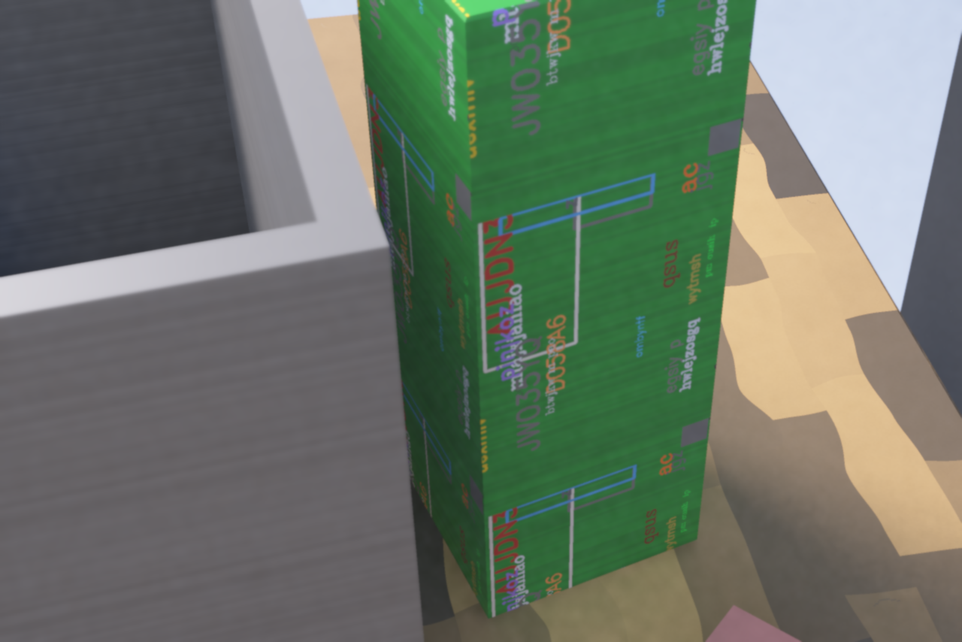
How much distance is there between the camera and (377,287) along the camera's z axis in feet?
0.694

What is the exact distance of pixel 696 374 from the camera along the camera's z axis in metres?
0.396

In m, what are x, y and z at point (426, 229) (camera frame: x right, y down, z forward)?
(-0.014, -0.024, 0.366)

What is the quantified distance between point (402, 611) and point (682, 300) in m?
0.146

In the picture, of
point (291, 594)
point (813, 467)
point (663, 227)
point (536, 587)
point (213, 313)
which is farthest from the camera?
point (813, 467)

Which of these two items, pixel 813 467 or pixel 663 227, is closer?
pixel 663 227

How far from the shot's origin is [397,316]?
1.384ft

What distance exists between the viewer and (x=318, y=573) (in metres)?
0.249

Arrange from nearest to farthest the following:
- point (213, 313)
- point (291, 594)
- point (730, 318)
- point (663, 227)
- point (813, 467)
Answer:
1. point (213, 313)
2. point (291, 594)
3. point (663, 227)
4. point (813, 467)
5. point (730, 318)

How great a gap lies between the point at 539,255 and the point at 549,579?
0.415 ft

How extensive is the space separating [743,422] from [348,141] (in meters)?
0.290

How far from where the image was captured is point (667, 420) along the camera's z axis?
403mm

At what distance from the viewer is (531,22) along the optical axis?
11.85 inches

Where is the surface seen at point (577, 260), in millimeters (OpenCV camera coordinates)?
(24, -15, 350)

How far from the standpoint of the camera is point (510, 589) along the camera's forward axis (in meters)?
0.420

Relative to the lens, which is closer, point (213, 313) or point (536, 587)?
point (213, 313)

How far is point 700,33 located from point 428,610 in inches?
7.90

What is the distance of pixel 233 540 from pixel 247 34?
0.388 ft

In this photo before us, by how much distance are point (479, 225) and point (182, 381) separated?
0.129 m

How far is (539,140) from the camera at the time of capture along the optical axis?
0.321 meters

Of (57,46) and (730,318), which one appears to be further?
(730,318)

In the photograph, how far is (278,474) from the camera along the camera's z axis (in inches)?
9.09

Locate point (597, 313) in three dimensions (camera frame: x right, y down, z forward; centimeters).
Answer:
(3.0, -0.2, 36.4)
